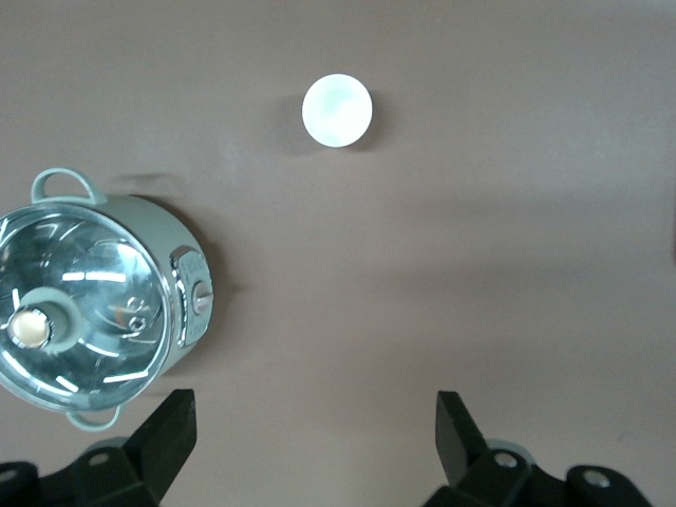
**How much further from the lens than the point at column 173, row 412 is the point at column 209, row 189? Reply in plain English.**
Approximately 16.5 in.

**Tell me the distance between the camera and the point at column 383, row 399. Reply in plain English.**
The camera is 23.3 in from the point at column 383, row 399.

**I need the actual distance from the point at column 209, row 189 to the point at column 173, row 412, not the on-screen one. Reply in plain English.**
18.1 in

